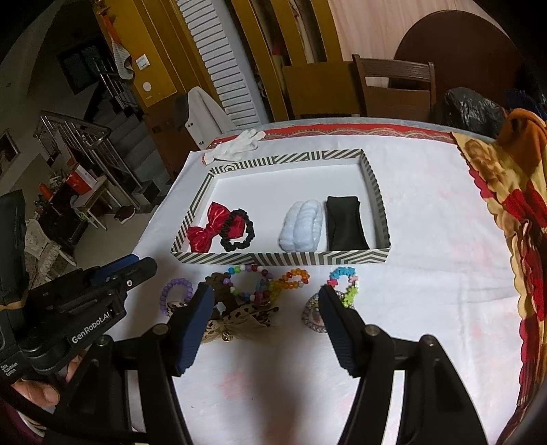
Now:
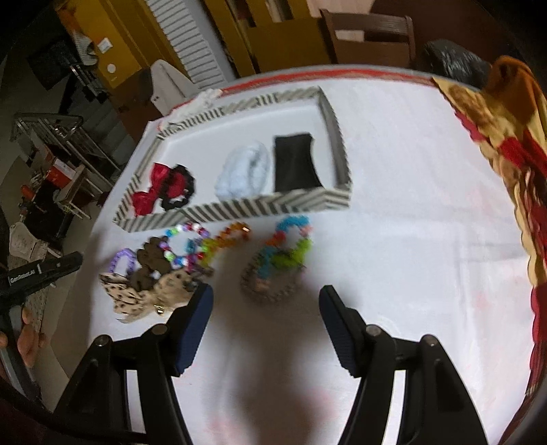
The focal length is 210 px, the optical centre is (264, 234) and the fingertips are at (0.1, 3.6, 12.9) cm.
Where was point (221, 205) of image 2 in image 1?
[289, 255]
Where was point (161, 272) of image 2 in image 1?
[226, 304]
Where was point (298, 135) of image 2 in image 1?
[347, 197]
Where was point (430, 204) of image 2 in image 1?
[443, 258]
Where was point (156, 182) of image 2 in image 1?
[213, 221]
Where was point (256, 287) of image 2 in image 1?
[317, 322]
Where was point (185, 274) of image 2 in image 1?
[252, 308]
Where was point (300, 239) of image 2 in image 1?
[349, 285]
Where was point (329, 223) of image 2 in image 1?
[370, 273]
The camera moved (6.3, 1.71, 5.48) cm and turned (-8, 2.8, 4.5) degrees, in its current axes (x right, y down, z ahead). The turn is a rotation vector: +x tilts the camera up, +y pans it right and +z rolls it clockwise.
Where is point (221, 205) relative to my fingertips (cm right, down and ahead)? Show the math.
Match in image 1: (289, 255)
Lens distortion: small
Without the rotation = (289, 255) rotated by (8, -2.8, -4.5) degrees = (279, 224)
Shift in x = 279 − 221 = 58 px
Pixels from centre = 279 − 264 = 15 px
Depth = (focal length × move right − pixels from centre × move ahead) ÷ shift = (210 × 6.3 − 15 × 5.48) ÷ 58 = (1323 − 82.2) ÷ 58 = 1240.8 ÷ 58 = 21.4 cm
Right of the camera = (x − centre x) × depth ÷ focal length = (221 − 264) × 21.4 ÷ 210 = -4.4 cm
Down from the camera = (y − centre y) × depth ÷ focal length = (205 − 234) × 21.4 ÷ 210 = -3.0 cm
From the fingertips = (right, down, depth) − fingertips = (-4.4, -3.0, 21.4) − (0.1, 3.6, 12.9) = (-4.5, -6.6, 8.5) cm
If I closed now, would that point be between the fingertips? no
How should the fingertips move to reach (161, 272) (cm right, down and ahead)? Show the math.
Match in image 1: (226, 304)
Lens distortion: too large to triangulate
Estimated depth ≈ 21.7 cm
Right of the camera ≈ -11.8 cm
Down from the camera ≈ 4.3 cm
From the fingertips = (right, down, depth) − fingertips = (-11.8, 4.3, 21.7) − (0.1, 3.6, 12.9) = (-11.9, 0.7, 8.8) cm
If I closed now, would that point be between the fingertips? no
